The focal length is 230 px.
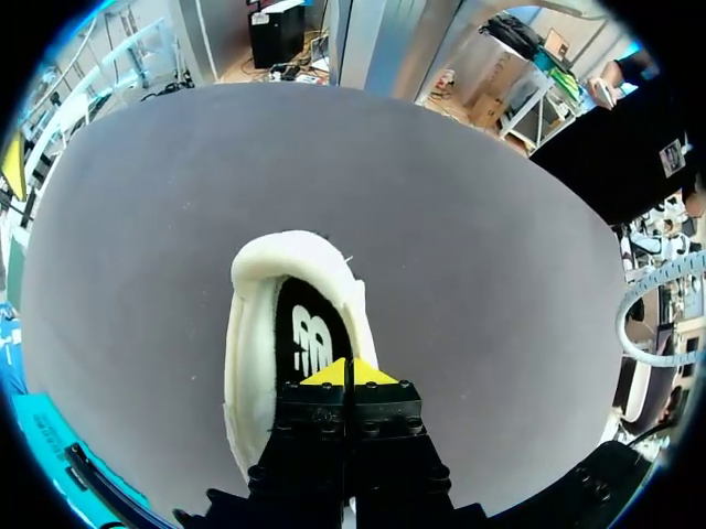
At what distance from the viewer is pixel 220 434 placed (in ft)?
0.500

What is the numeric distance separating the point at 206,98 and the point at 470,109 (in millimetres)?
1950

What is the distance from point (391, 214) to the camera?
219mm

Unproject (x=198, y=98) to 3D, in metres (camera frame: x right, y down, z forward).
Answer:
(-0.237, -0.266, 0.228)

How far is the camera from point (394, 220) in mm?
218

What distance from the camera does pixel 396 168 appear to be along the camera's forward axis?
23.2cm

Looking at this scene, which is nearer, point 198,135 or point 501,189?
point 198,135

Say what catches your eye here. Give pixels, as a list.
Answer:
- black insole (309, 342)
- shoe (255, 331)

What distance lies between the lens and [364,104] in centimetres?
25.1

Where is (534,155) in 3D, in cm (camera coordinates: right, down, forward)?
(160.3, -99.7, 137.6)

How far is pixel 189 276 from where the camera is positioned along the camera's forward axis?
7.14 inches

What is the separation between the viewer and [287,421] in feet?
0.204

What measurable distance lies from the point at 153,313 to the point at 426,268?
0.274 meters

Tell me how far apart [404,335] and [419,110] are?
0.963ft

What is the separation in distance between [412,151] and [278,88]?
0.208 meters

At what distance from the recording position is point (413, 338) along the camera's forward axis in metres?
0.196

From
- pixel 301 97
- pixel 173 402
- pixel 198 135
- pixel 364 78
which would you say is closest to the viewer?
pixel 173 402

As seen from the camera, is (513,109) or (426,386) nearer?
(426,386)
